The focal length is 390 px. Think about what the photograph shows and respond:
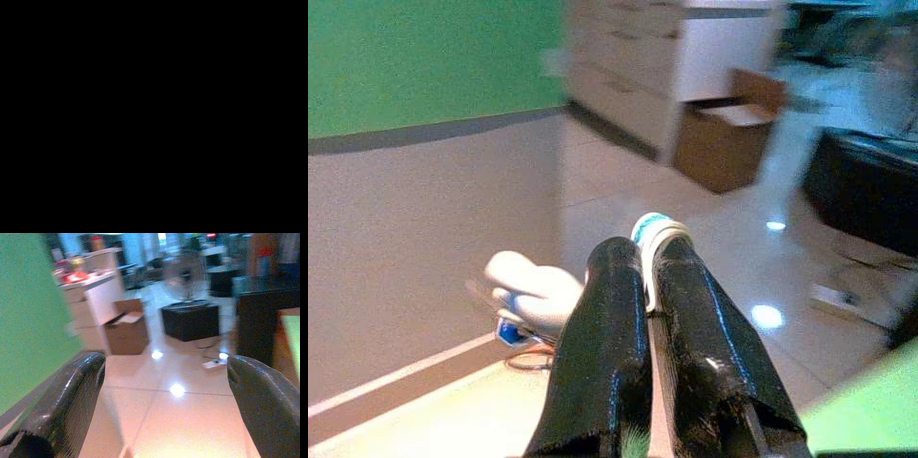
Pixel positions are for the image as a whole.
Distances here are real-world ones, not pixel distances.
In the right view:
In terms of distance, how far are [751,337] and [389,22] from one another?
0.604 m

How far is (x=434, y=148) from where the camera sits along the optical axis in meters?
0.621

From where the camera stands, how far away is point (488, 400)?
0.869m

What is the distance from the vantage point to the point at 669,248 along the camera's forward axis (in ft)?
0.284

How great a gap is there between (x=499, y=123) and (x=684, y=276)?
643mm

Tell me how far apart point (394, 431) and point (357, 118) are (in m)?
0.652

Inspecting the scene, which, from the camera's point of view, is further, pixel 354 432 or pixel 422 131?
pixel 354 432

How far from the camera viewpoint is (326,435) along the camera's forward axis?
80.7cm

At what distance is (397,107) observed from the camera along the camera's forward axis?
557mm

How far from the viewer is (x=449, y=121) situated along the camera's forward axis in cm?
61.0

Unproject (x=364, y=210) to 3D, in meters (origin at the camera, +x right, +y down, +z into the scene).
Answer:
(-0.394, -0.023, 0.617)

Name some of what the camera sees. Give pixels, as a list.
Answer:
- white fob (532,286)

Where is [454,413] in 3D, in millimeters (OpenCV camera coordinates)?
(-343, 412, 845)

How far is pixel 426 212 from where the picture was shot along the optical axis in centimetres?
67.4

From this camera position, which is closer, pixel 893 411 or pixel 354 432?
pixel 893 411

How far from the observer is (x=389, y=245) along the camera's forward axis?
0.671m

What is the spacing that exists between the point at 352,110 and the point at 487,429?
66.7cm

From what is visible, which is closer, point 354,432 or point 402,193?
point 402,193
